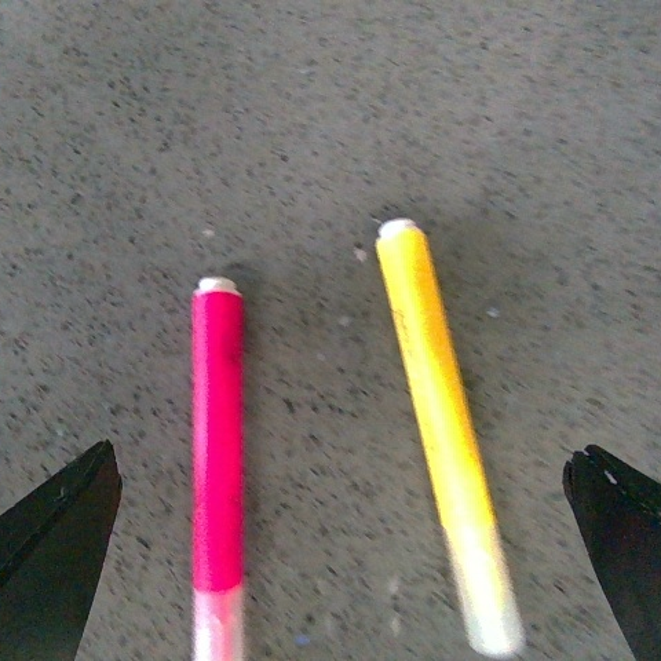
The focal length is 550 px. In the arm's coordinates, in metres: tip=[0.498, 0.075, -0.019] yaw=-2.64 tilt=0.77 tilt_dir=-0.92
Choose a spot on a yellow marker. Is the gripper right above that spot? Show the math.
Yellow marker: at (495, 630)
Where the gripper would land: (345, 462)
Error right in the picture: about 0.043 m
Error up in the picture: about -0.047 m
Picture right, in the arm's axes = (cos(yaw), sin(yaw)) = (cos(-2.64), sin(-2.64)) = (-0.877, -0.481)
Picture up, in the arm's axes = (-sin(yaw), cos(yaw)) = (0.481, -0.877)
Move = error right * picture right + error up * picture up = 0.043 * (-0.877, -0.481) + (-0.047) * (0.481, -0.877) = (-0.060, 0.021) m
New position = tip + move = (0.498, 0.075) + (-0.060, 0.021) = (0.438, 0.096) m
Length of the move = sqrt((-0.060)^2 + 0.021^2) = 0.064 m
Lined up (within 0.02 m)? 0.064 >= 0.02, so no
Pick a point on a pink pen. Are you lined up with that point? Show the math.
Pink pen: at (215, 299)
Where the gripper would land: (345, 462)
Error right in the picture: about -0.042 m
Error up in the picture: about 0.050 m
Picture right, in the arm's axes = (cos(yaw), sin(yaw)) = (cos(-2.64), sin(-2.64)) = (-0.877, -0.481)
Picture up, in the arm's axes = (-sin(yaw), cos(yaw)) = (0.481, -0.877)
Move = error right * picture right + error up * picture up = -0.042 * (-0.877, -0.481) + 0.050 * (0.481, -0.877) = (0.061, -0.024) m
New position = tip + move = (0.498, 0.075) + (0.061, -0.024) = (0.559, 0.051) m
Length of the move = sqrt(0.061^2 + (-0.024)^2) = 0.066 m
Lined up (within 0.02 m)? 0.066 >= 0.02, so no
